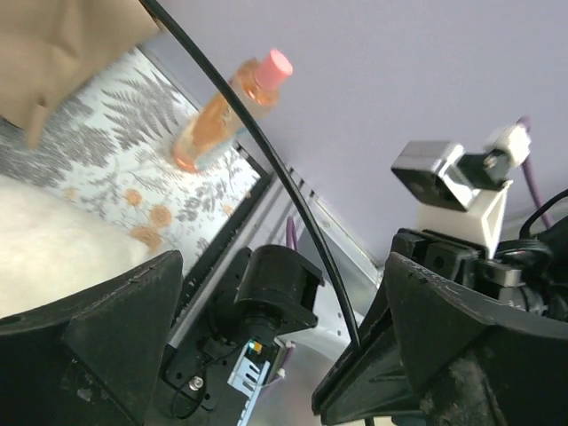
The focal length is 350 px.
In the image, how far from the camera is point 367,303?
25.24 inches

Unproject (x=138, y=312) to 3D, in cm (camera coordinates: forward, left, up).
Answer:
(10.5, 4.5, -3.0)

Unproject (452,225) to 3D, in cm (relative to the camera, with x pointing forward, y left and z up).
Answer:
(21.3, -10.3, -0.6)

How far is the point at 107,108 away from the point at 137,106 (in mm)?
41

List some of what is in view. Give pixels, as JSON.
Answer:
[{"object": "pole", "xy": [265, 150]}]

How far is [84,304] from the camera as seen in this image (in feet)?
0.285

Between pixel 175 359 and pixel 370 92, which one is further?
pixel 370 92

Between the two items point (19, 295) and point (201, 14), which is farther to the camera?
point (201, 14)

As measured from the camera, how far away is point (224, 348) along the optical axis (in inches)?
15.97

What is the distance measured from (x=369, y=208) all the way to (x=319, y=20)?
0.327 metres

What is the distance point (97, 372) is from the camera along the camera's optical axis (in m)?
0.083

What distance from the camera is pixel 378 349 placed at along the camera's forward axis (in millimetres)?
197

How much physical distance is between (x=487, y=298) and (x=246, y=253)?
40.7cm

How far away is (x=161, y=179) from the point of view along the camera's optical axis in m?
0.451

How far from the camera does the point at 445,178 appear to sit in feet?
0.637

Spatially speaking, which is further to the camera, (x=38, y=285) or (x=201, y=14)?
(x=201, y=14)

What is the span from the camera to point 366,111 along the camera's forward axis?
0.532 m

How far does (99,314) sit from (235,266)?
0.384 meters
